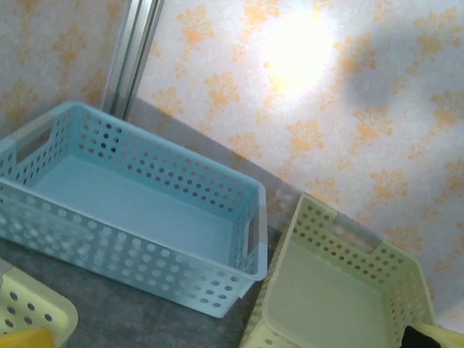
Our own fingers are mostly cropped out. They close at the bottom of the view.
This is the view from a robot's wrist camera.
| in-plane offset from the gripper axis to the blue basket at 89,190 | 18.6 cm left and 10.4 cm down. |
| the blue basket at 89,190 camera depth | 47.0 cm. |
